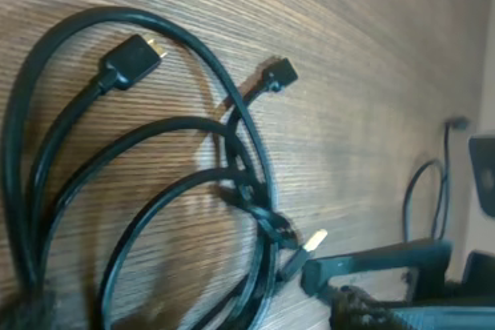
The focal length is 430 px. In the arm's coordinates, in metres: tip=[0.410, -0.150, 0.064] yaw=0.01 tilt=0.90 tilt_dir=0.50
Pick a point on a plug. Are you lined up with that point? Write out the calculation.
Plug: at (129, 61)
Going straight down, the gripper lands at: (35, 238)
Gap right in the picture ≈ 0.039 m
Gap up in the picture ≈ 0.063 m
Picture right, in the arm's axes = (cos(yaw), sin(yaw)) = (cos(0.01), sin(0.01)) = (1.000, 0.010)
Picture up, in the arm's axes = (-sin(yaw), cos(yaw)) = (-0.010, 1.000)
Move = gap right × picture right + gap up × picture up = 0.039 × (1.000, 0.010) + 0.063 × (-0.010, 1.000) = (0.038, 0.063) m
New position = tip + move = (0.410, -0.150) + (0.038, 0.063) = (0.448, -0.087) m
Length of the move = √(0.038² + 0.063²) = 0.074 m
Lined up (within 0.02 m)? 0.074 ≥ 0.02, so no
